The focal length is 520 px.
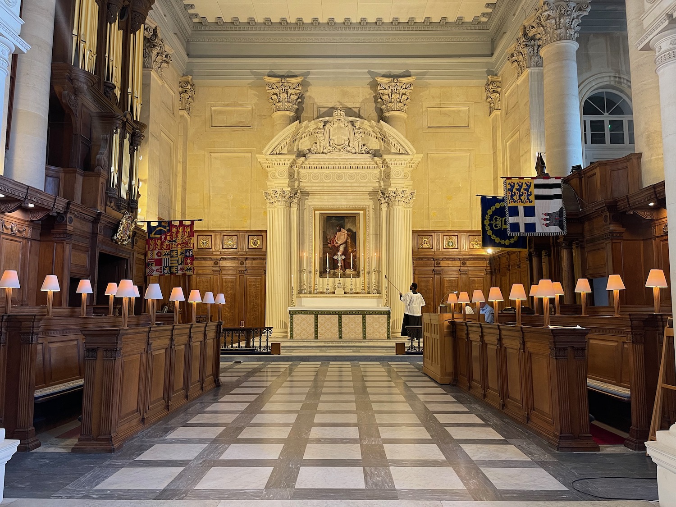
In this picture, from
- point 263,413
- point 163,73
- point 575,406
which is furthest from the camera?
point 163,73

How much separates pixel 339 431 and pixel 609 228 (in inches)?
300

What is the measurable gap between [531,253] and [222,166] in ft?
36.3

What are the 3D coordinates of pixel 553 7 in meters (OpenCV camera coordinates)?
(5.55, -6.32, 13.42)

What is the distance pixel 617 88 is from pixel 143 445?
16833 mm

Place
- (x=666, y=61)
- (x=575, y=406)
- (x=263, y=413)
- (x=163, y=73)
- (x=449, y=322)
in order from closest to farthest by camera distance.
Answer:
(x=666, y=61) → (x=575, y=406) → (x=263, y=413) → (x=449, y=322) → (x=163, y=73)

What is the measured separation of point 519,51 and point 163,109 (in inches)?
437

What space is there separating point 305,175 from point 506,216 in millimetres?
7228

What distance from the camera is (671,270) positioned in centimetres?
362

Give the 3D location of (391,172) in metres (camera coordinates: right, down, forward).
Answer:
(1.73, -2.61, 16.86)

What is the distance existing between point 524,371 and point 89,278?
8.95 metres

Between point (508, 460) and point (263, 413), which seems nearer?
point (508, 460)

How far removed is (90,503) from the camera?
342 centimetres

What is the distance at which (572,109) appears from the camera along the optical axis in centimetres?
1321

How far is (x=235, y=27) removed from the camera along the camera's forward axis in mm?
18703

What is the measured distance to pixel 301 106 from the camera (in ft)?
61.4

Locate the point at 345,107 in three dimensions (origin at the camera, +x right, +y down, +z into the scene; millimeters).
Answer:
(268, -5260, 18781)

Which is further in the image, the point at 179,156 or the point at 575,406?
the point at 179,156

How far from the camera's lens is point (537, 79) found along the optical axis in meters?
14.9

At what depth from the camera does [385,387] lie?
27.3ft

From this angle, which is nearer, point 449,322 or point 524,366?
point 524,366

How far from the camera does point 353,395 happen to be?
24.8 feet

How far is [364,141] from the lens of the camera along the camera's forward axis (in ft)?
56.8
